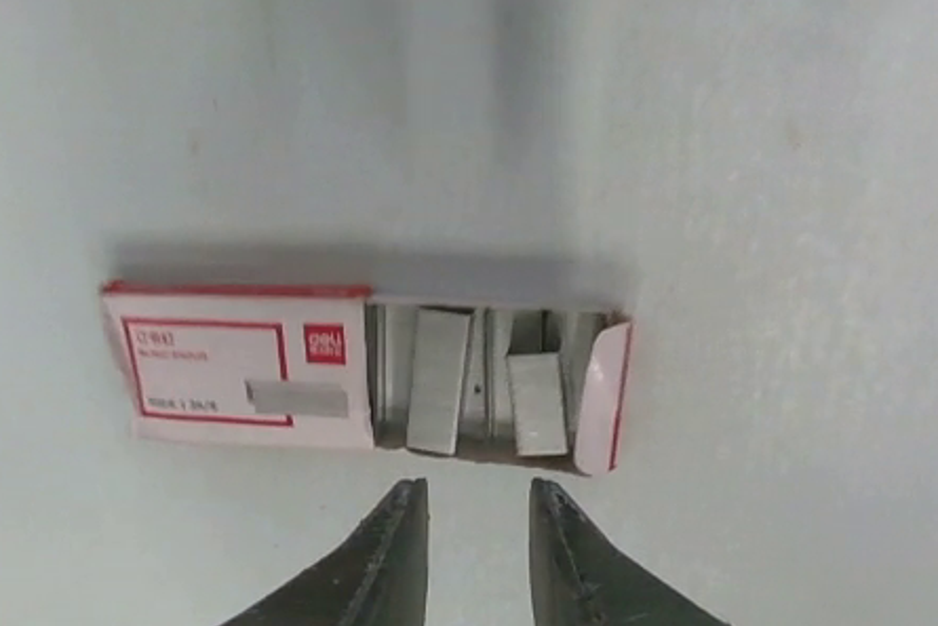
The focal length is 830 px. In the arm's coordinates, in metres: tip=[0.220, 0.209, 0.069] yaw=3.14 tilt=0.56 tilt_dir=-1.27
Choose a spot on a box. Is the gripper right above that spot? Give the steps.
Box: pixel (350, 367)
Going straight down, the gripper lands at: (515, 409)
Error right in the image ≈ -0.036 m
Error up in the image ≈ 0.010 m
Image right, in the arm's axes = (cos(yaw), sin(yaw)) = (cos(3.14), sin(3.14)) = (-1.000, 0.002)
Image up, in the arm's axes = (-sin(yaw), cos(yaw)) = (-0.002, -1.000)
Move = error right × image right + error up × image up = -0.036 × (-1.000, 0.002) + 0.010 × (-0.002, -1.000) = (0.036, -0.010) m
Goal = tip + move = (0.220, 0.209) + (0.036, -0.010) = (0.256, 0.199) m
Length of the move = √(0.036² + (-0.010)²) = 0.037 m
Lined up (within 0.02 m)? 0.037 ≥ 0.02, so no
